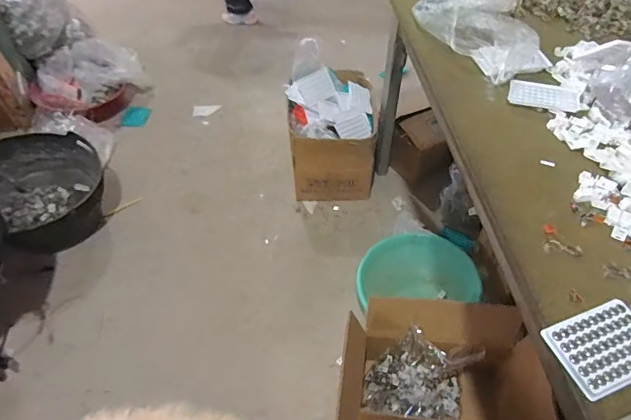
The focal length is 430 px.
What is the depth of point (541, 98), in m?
0.83
